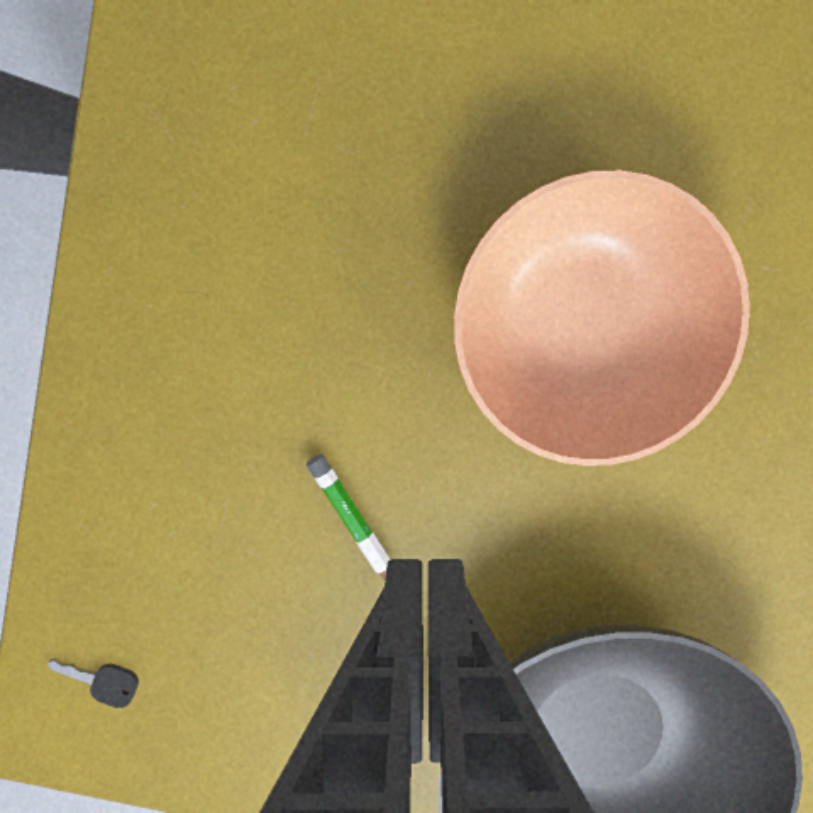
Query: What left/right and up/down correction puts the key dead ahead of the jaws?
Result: Aiming the tool tip at the key without moving forward requires 17.4 cm to the left and 16.5 cm down.
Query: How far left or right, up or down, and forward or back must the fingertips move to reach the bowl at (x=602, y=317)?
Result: Along the gripper's own axes, the bowl at (x=602, y=317) is offset from the fingertips by 8.6 cm to the right, 3.2 cm up and 21.9 cm forward.
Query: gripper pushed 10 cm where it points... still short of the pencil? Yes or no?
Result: yes
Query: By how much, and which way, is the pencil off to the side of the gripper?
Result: For the fingers to line up with the pencil, the hand should shift 3.9 cm to the left.
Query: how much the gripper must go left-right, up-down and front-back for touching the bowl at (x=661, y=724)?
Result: My fingers reach the bowl at (x=661, y=724) once I move 13.2 cm to the right, 19.5 cm down and 22.0 cm forward.
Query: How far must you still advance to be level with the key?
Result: Projected onto the approach axis, the distance from the fingertips to the key comes to 21.6 cm.
